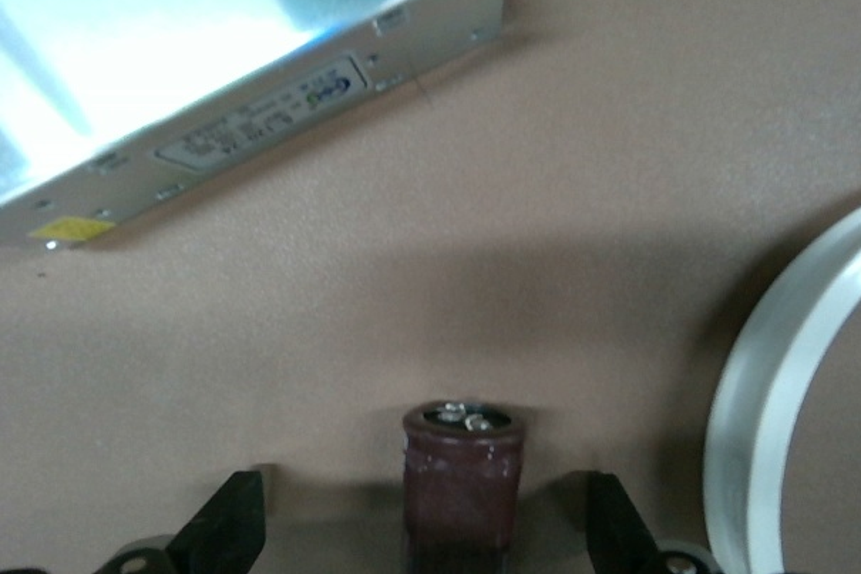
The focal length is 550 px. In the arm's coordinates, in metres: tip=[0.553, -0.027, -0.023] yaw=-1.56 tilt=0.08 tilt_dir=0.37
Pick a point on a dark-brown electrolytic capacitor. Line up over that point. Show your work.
Dark-brown electrolytic capacitor: pixel (461, 496)
Going straight down, the gripper lands at: (425, 504)
Offset right in the image ~ 0.012 m
Offset up in the image ~ 0.018 m
Image right, in the arm's axes = (cos(yaw), sin(yaw)) = (cos(-1.56), sin(-1.56)) = (0.011, -1.000)
Image up, in the arm's axes = (-sin(yaw), cos(yaw)) = (1.000, 0.011)
Move = offset right * image right + offset up * image up = 0.012 * (0.011, -1.000) + 0.018 * (1.000, 0.011) = (0.018, -0.012) m
New position = tip + move = (0.553, -0.027) + (0.018, -0.012) = (0.571, -0.039) m
Distance to move = sqrt(0.018**2 + (-0.012)**2) = 0.022 m
Already lined up (within 0.02 m)? 0.022 >= 0.02, so no
